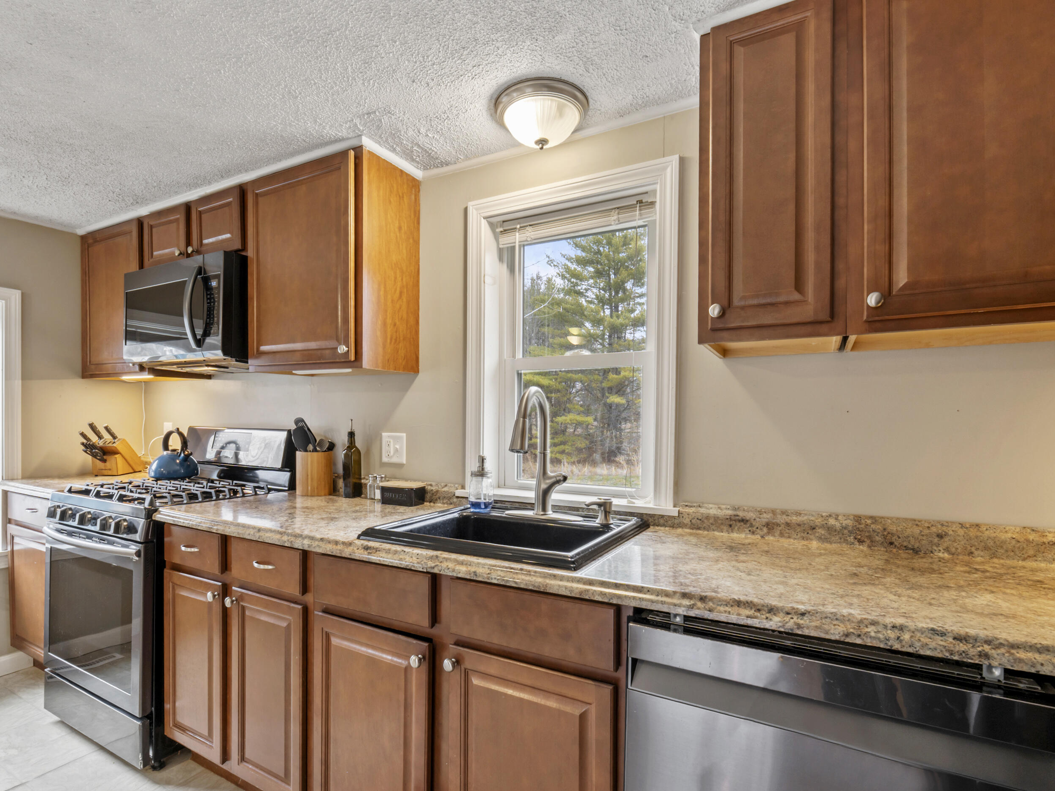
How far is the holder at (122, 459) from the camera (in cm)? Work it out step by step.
Edges: (92, 465), (146, 465)
True size ≈ 29.4 cm
Size in the image = 146 - 92 = 54 px
Focal length ≈ 530 px
Distance from the camera = focal length × true size / size in the image = 530 × 29.4 / 54 = 288.6 cm
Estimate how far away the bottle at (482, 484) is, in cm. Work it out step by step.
Edges: (481, 454), (480, 512)
True size ≈ 20.2 cm
Size in the image = √((481 - 480)² + (512 - 454)²) = 58 px
Distance from the camera = focal length × true size / size in the image = 530 × 20.2 / 58 = 184.6 cm
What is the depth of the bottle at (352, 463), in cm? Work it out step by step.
Edges: (351, 420), (352, 498)
True size ≈ 32.3 cm
Size in the image = √((352 - 351)² + (498 - 420)²) = 78 px
Distance from the camera = focal length × true size / size in the image = 530 × 32.3 / 78 = 219.5 cm
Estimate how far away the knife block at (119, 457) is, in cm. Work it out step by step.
Edges: (92, 466), (146, 466)
True size ≈ 29.2 cm
Size in the image = 146 - 92 = 54 px
Distance from the camera = focal length × true size / size in the image = 530 × 29.2 / 54 = 286.6 cm
